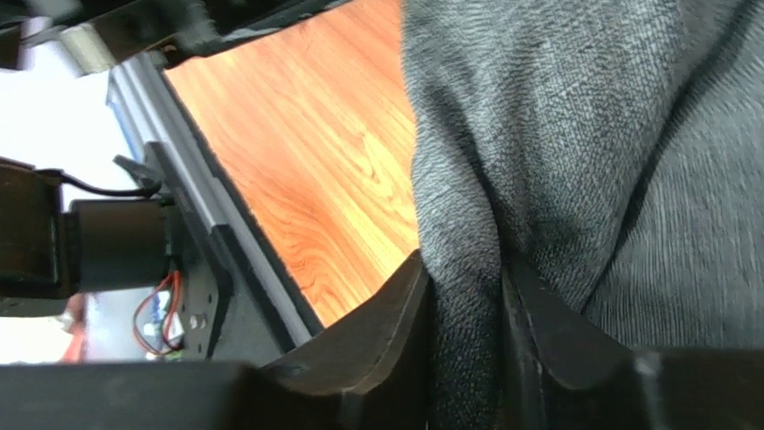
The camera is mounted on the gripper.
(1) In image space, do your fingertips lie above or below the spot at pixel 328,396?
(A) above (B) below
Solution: A
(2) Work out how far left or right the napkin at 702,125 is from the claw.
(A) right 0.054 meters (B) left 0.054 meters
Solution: A
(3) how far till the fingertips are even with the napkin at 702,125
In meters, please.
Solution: 0.012 meters
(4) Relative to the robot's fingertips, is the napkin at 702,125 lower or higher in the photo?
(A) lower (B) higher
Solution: B
